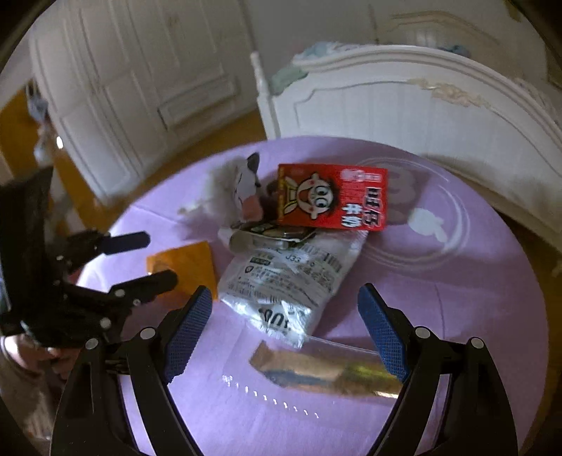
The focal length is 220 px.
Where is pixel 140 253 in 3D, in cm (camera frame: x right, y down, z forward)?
(-17.5, 2.5, 22.7)

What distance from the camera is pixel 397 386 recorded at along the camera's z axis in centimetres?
10.1

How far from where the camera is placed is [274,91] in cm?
101.7

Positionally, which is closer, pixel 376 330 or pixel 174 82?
pixel 376 330

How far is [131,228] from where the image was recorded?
0.856 feet

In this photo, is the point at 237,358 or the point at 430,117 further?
the point at 430,117

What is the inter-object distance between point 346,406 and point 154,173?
2.161 metres

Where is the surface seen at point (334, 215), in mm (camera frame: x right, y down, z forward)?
(42, -14, 170)

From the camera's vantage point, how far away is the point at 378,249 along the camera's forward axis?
17.6 cm

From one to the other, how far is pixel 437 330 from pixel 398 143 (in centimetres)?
93.5

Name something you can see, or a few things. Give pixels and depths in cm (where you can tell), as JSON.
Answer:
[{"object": "white printed bag", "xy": [283, 276], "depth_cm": 15.1}, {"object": "clear gold-lined wrapper", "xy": [326, 368]}]

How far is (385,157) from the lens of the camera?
24.5cm

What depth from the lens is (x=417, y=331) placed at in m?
0.068

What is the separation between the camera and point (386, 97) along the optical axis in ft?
2.252

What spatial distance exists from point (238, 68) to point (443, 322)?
2.686 m

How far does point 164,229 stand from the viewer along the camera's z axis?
0.246m

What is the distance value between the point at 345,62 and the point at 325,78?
0.141 m
